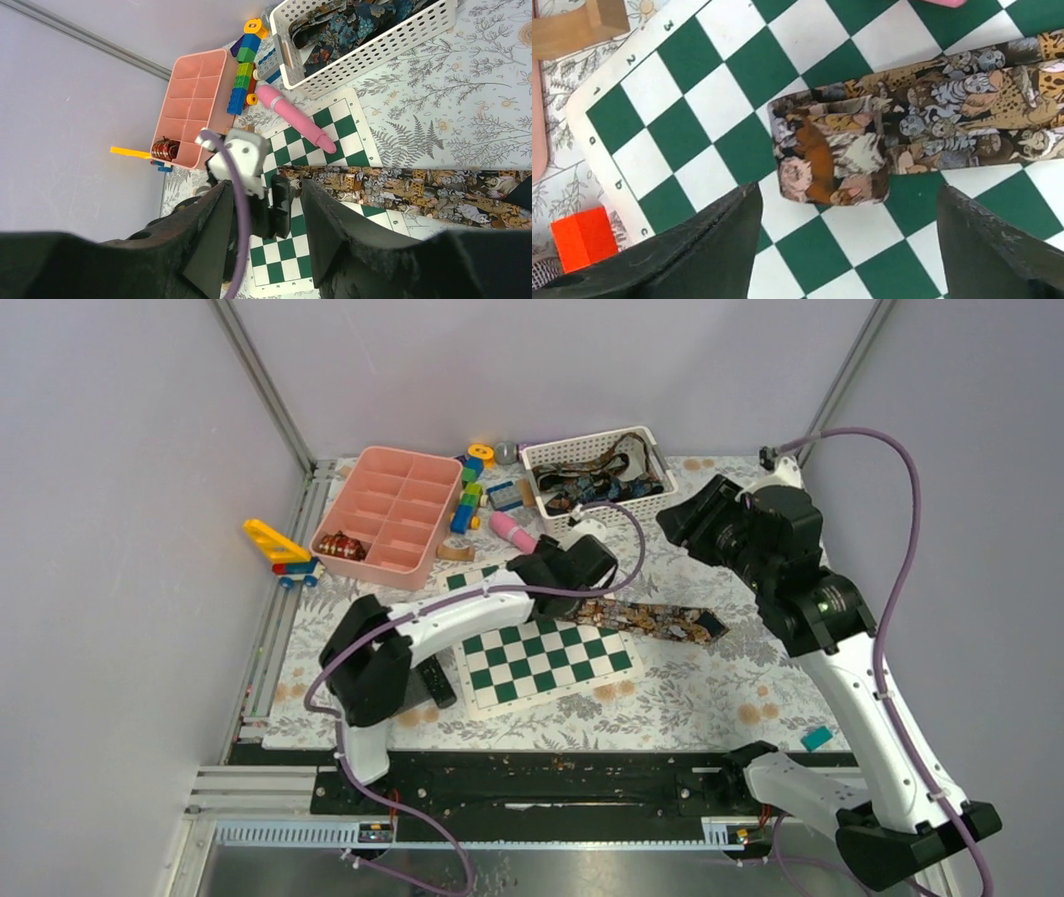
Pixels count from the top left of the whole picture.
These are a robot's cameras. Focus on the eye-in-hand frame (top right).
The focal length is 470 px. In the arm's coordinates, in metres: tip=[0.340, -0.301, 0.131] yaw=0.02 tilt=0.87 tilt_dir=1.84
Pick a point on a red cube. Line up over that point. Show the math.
Red cube: at (583, 237)
Going straight down, the gripper lands at: (902, 163)
Error right in the image ≈ -0.210 m
Error up in the image ≈ -0.055 m
Image right, in the arm's axes = (cos(yaw), sin(yaw)) = (cos(0.02), sin(0.02)) = (1.000, 0.020)
Image up, in the arm's axes = (-sin(yaw), cos(yaw)) = (-0.020, 1.000)
Move = error right × image right + error up × image up = -0.210 × (1.000, 0.020) + (-0.055) × (-0.020, 1.000) = (-0.209, -0.059) m
New position = tip + move = (0.340, -0.301) + (-0.209, -0.059) = (0.131, -0.360) m
Length of the move = √((-0.209)² + (-0.059)²) = 0.217 m
Lined up already (within 0.02 m)? 0.217 ≥ 0.02, so no
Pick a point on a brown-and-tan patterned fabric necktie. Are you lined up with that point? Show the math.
Brown-and-tan patterned fabric necktie: at (1062, 93)
Going straight down, the gripper lands at: (902, 163)
Error right in the image ≈ 0.078 m
Error up in the image ≈ 0.036 m
Image right, in the arm's axes = (cos(yaw), sin(yaw)) = (cos(0.02), sin(0.02)) = (1.000, 0.020)
Image up, in the arm's axes = (-sin(yaw), cos(yaw)) = (-0.020, 1.000)
Move = error right × image right + error up × image up = 0.078 × (1.000, 0.020) + 0.036 × (-0.020, 1.000) = (0.077, 0.038) m
New position = tip + move = (0.340, -0.301) + (0.077, 0.038) = (0.417, -0.263) m
Length of the move = √(0.077² + 0.038²) = 0.086 m
Lined up (within 0.02 m)? 0.086 ≥ 0.02, so no
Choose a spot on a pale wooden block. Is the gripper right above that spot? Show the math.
Pale wooden block: at (567, 26)
Going straight down, the gripper lands at: (902, 163)
Error right in the image ≈ -0.228 m
Error up in the image ≈ 0.086 m
Image right, in the arm's axes = (cos(yaw), sin(yaw)) = (cos(0.02), sin(0.02)) = (1.000, 0.020)
Image up, in the arm's axes = (-sin(yaw), cos(yaw)) = (-0.020, 1.000)
Move = error right × image right + error up × image up = -0.228 × (1.000, 0.020) + 0.086 × (-0.020, 1.000) = (-0.230, 0.081) m
New position = tip + move = (0.340, -0.301) + (-0.230, 0.081) = (0.110, -0.220) m
Length of the move = √((-0.230)² + 0.081²) = 0.244 m
Lined up (within 0.02 m)? 0.244 ≥ 0.02, so no
